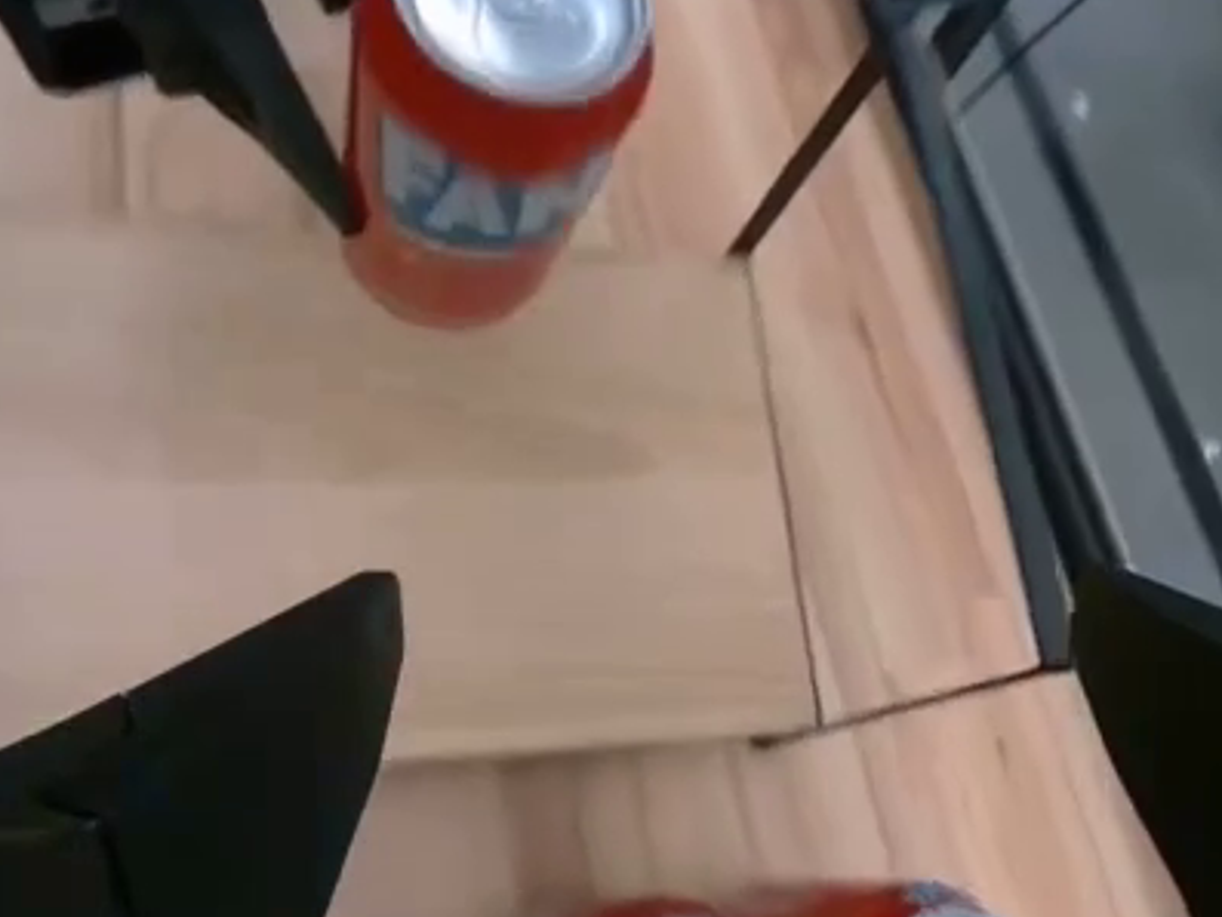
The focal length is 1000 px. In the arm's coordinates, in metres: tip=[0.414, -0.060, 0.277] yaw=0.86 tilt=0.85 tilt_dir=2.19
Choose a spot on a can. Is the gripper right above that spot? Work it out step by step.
Can: pixel (497, 87)
Spot straight below the gripper: (474, 825)
Offset right in the picture ≈ -0.031 m (measured in the arm's xy plane; from this camera angle, the point appears right of the landing spot)
Offset up in the picture ≈ 0.112 m
Picture right, in the arm's axes = (cos(yaw), sin(yaw)) = (cos(0.86), sin(0.86)) = (0.652, 0.758)
Picture up, in the arm's axes = (-sin(yaw), cos(yaw)) = (-0.758, 0.652)
Move = offset right × picture right + offset up × picture up = -0.031 × (0.652, 0.758) + 0.112 × (-0.758, 0.652) = (-0.105, 0.050) m
Goal = tip + move = (0.414, -0.060) + (-0.105, 0.050) = (0.309, -0.010) m
Length of the move = √((-0.105)² + 0.050²) = 0.116 m
Lined up (within 0.02 m)? 0.116 ≥ 0.02, so no
